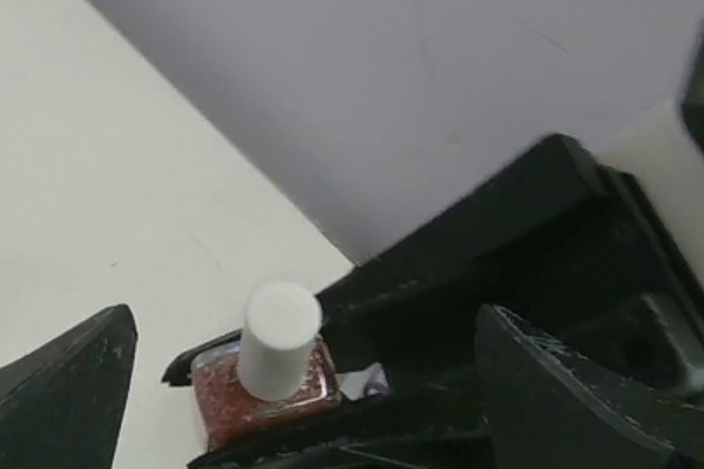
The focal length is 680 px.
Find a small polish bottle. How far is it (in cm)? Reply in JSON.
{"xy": [256, 383], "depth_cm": 15.8}
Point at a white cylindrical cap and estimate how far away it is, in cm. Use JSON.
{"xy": [282, 322], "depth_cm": 14.2}
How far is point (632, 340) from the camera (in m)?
0.16
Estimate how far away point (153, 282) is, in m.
0.61
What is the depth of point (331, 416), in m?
0.17
